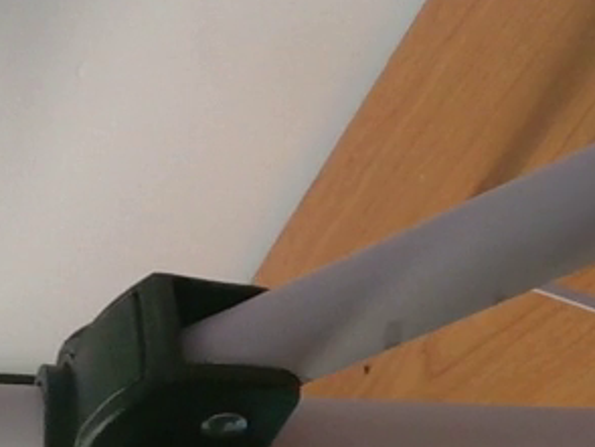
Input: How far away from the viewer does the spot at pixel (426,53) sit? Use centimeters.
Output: 50
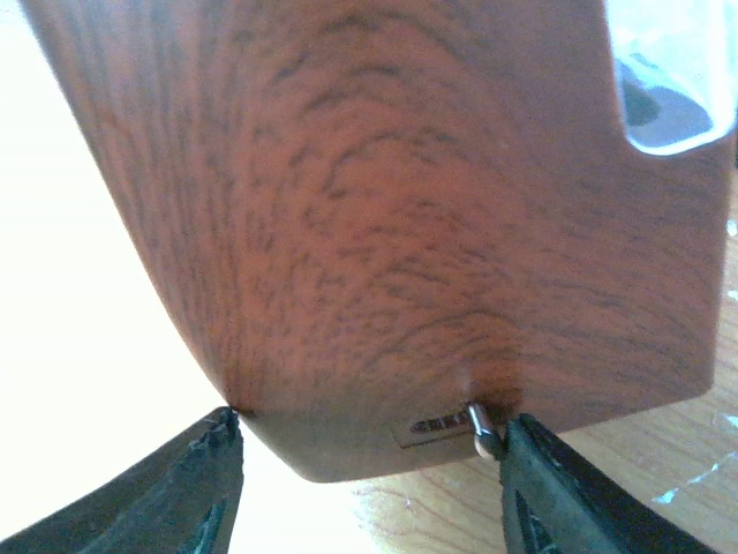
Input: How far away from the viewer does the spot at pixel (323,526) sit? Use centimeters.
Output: 14
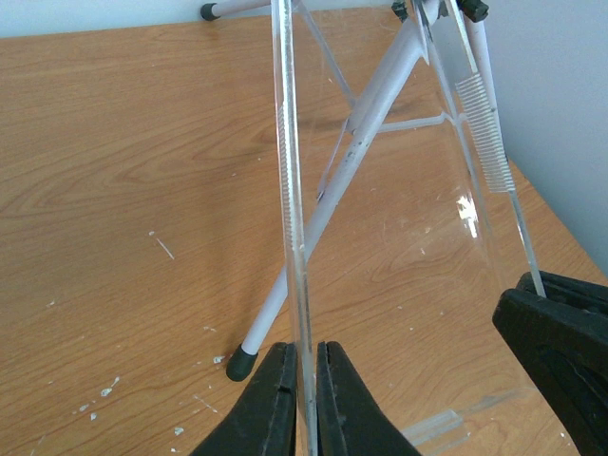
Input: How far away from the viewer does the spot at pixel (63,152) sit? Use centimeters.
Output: 34
